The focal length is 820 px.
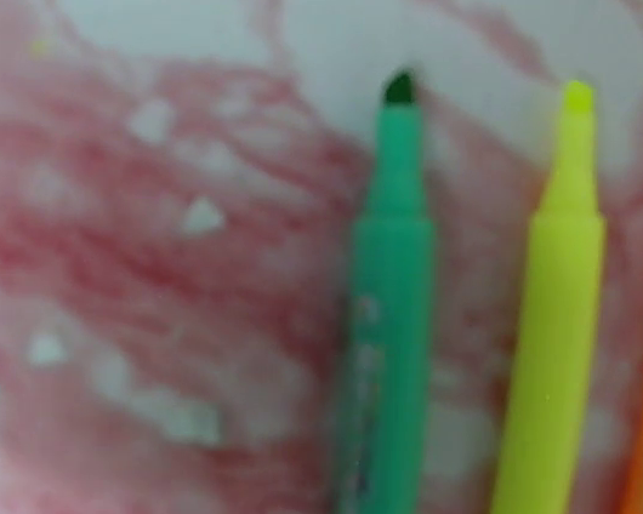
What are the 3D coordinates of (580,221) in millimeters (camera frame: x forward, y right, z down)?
(147, 49, -6)

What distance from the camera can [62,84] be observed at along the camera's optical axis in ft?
0.46

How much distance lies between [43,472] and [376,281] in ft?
0.23

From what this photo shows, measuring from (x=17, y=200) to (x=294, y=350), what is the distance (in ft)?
0.19

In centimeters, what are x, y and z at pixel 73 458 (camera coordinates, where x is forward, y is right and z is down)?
(14.0, -4.4, 3.7)

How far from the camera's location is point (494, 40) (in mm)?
155

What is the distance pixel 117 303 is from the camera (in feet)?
0.46

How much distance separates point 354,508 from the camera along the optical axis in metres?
0.14

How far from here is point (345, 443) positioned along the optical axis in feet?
0.47

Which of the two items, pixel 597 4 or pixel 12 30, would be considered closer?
pixel 12 30

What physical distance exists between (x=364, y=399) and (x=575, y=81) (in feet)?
0.24

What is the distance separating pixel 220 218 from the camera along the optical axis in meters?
0.14

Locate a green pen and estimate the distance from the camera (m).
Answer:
(394, 336), 0.140 m

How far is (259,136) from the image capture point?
0.479ft

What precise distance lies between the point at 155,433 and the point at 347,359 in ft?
0.12

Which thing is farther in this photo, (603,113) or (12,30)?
(603,113)

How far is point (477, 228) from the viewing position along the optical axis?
155 millimetres
